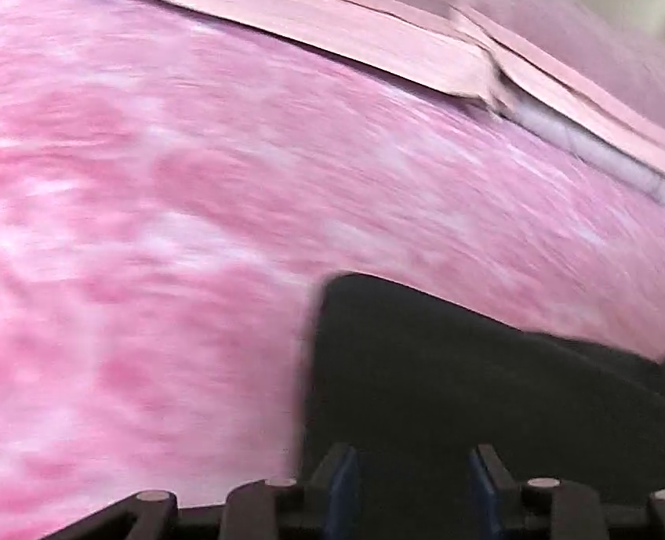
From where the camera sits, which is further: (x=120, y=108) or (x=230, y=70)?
(x=230, y=70)

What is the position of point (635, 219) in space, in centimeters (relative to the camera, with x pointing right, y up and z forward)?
(41.7, 7.6, 73.3)

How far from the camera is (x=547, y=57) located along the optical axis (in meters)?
0.746

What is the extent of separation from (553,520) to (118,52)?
0.549m

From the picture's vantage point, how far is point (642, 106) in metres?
0.783

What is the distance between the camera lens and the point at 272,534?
8.0 cm

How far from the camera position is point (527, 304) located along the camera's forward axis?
408 millimetres

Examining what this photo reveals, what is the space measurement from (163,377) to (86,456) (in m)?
0.050

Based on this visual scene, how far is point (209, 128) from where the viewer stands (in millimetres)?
441

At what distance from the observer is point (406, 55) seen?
0.694 meters

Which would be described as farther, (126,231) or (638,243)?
(638,243)

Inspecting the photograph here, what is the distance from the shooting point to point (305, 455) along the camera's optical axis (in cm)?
19.0

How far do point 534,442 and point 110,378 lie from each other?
0.168 metres

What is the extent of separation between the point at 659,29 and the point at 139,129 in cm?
228.9

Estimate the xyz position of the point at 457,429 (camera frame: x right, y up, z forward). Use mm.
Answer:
(47, -61, 215)

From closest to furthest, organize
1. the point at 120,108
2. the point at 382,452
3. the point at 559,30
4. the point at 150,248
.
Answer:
1. the point at 382,452
2. the point at 150,248
3. the point at 120,108
4. the point at 559,30

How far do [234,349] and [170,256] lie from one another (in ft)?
0.216

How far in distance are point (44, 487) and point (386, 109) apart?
567mm

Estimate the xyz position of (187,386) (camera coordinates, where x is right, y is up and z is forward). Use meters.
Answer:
(-0.057, -0.045, 0.222)

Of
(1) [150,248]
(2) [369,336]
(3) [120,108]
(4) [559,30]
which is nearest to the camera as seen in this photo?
(2) [369,336]

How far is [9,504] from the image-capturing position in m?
0.152

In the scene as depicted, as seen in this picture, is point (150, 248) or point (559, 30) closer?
point (150, 248)

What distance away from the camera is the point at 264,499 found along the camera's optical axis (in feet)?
0.301
